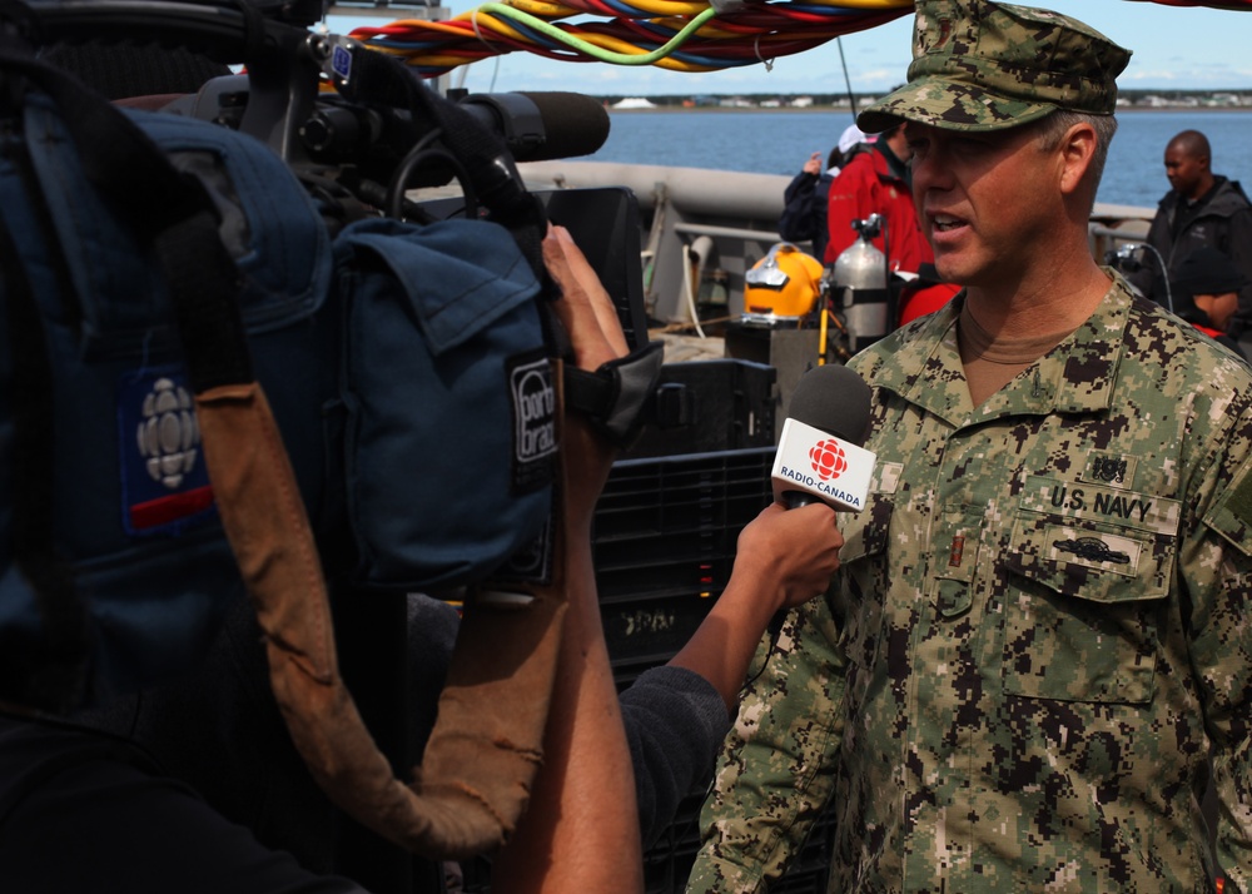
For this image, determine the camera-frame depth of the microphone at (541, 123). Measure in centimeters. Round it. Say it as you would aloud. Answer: One hundred ninety-four centimetres
